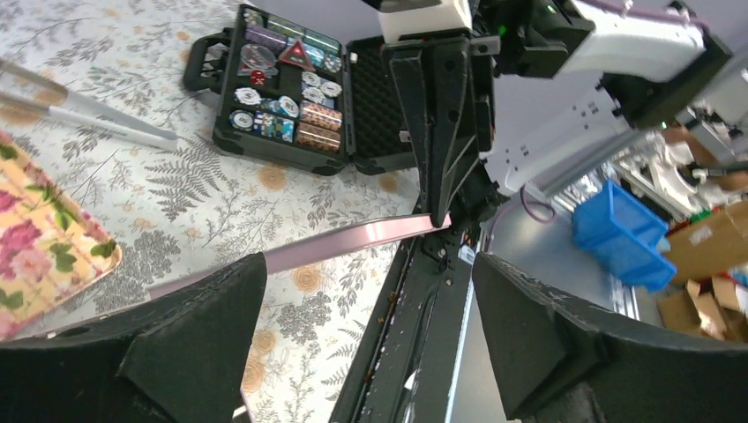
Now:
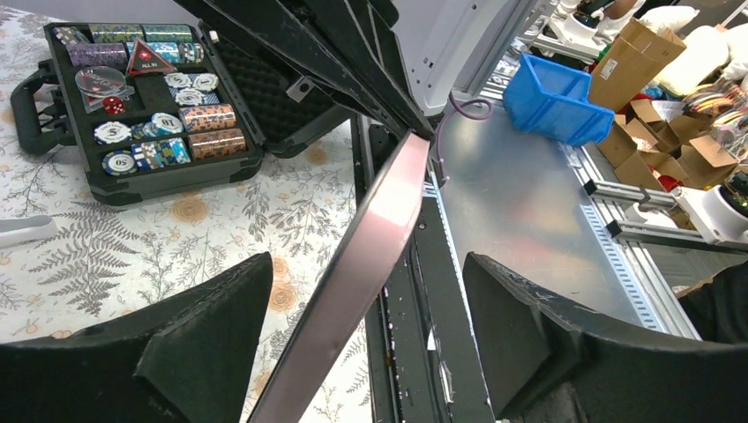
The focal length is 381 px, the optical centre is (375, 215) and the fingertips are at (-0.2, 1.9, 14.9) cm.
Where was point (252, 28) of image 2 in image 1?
[385, 64]
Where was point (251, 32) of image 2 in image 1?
[384, 66]
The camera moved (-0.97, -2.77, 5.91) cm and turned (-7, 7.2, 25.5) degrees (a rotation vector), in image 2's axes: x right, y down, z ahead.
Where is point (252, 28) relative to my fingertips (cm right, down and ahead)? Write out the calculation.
Match in image 1: (385, 64)
Lens distortion: too large to triangulate
Estimated depth ≈ 16.1 cm
Right of the camera = (x − centre x) × depth / focal length = (252 − 375) × 16.1 / 381 = -5.2 cm
Down from the camera = (y − centre y) × depth / focal length = (28 − 215) × 16.1 / 381 = -7.9 cm
From the fingertips = (right, down, depth) − fingertips = (-5.2, -7.9, 16.1) − (-0.2, 1.9, 14.9) = (-5.0, -9.8, 1.2) cm
If I closed now, would that point be between the fingertips? no
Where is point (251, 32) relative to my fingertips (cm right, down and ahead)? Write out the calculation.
Match in image 1: (384, 66)
Lens distortion: small
With the camera's turn undone = (384, 66) rotated by (7, -7.2, -25.5) degrees = (256, 30)
Shift in x = 256 − 251 = 5 px, too small to triangulate
Estimated depth ≈ 16.2 cm
Right of the camera = (x − centre x) × depth / focal length = (251 − 375) × 16.2 / 381 = -5.3 cm
Down from the camera = (y − centre y) × depth / focal length = (32 − 215) × 16.2 / 381 = -7.8 cm
From the fingertips = (right, down, depth) − fingertips = (-5.3, -7.8, 16.2) − (-0.2, 1.9, 14.9) = (-5.1, -9.7, 1.3) cm
If I closed now, would that point be between the fingertips? no
